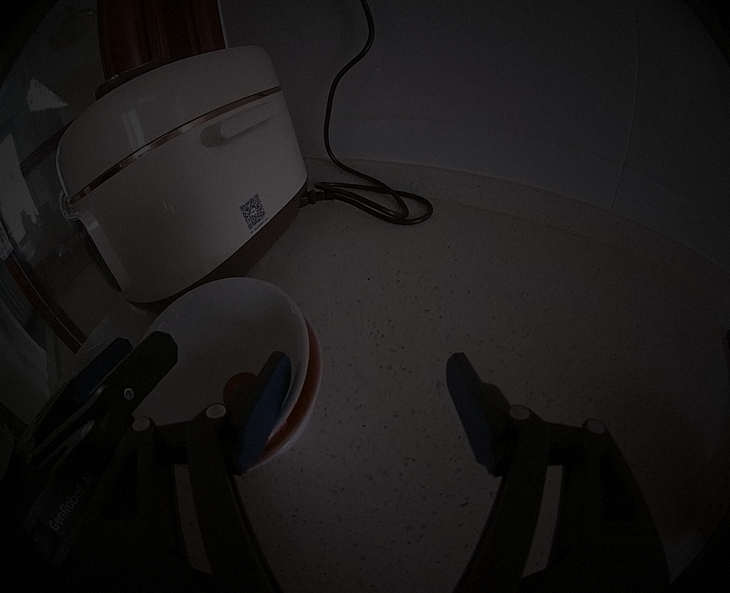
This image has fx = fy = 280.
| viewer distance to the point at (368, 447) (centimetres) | 14.2 |
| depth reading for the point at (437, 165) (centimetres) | 28.6 |
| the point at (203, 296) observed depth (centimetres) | 14.3 |
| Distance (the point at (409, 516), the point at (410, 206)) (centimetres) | 28.9 |
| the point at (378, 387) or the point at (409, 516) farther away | point at (378, 387) |
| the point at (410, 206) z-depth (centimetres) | 30.6 |
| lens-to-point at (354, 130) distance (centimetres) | 30.1 |
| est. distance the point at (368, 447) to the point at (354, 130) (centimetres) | 32.4 |
